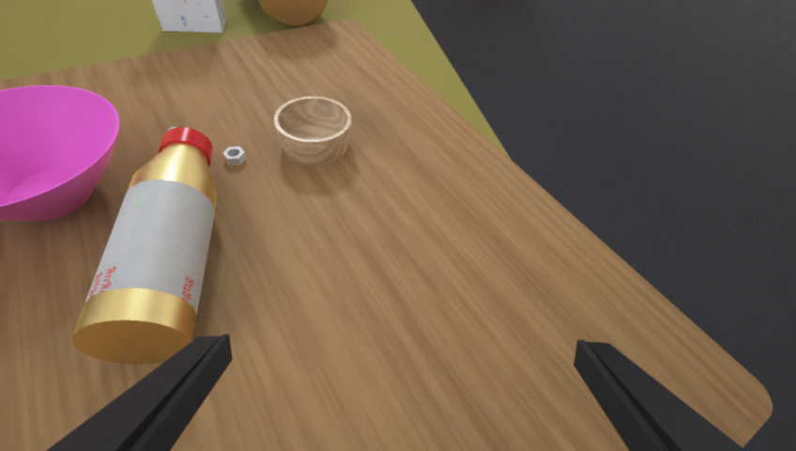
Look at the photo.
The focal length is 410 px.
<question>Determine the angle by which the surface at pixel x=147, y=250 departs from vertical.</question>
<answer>About 76°.</answer>
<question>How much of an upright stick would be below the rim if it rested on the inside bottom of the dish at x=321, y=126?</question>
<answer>About 2.1 cm.</answer>
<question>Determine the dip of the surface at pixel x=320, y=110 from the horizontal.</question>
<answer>About 83°.</answer>
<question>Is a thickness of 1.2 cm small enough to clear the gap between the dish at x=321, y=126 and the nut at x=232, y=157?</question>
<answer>Yes.</answer>
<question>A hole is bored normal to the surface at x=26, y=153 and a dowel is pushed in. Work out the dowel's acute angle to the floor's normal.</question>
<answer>About 51°.</answer>
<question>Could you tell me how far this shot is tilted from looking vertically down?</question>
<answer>About 40°.</answer>
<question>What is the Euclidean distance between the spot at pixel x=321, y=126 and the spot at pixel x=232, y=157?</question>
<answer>About 7.4 cm.</answer>
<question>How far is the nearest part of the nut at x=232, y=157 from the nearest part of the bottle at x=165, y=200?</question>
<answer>About 1.2 cm.</answer>
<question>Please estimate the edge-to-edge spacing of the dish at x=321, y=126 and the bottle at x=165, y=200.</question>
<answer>About 4.4 cm.</answer>
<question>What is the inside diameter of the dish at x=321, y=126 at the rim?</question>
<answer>About 5.0 cm.</answer>
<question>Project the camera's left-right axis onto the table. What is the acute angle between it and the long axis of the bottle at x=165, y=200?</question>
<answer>About 81°.</answer>
